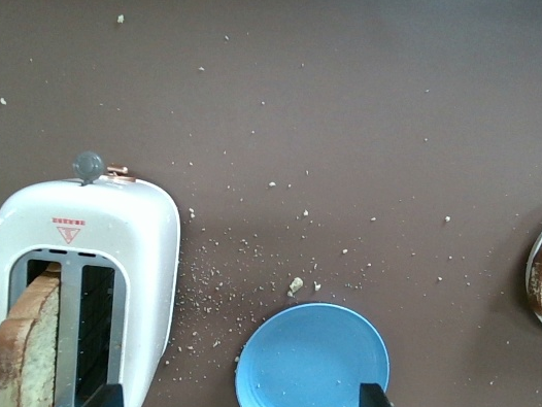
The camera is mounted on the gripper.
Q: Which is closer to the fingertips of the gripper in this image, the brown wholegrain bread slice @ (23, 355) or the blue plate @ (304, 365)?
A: the brown wholegrain bread slice
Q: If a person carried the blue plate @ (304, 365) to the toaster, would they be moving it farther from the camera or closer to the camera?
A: closer
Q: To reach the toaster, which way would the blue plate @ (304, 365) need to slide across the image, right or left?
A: left
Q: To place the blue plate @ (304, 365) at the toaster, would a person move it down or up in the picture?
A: up
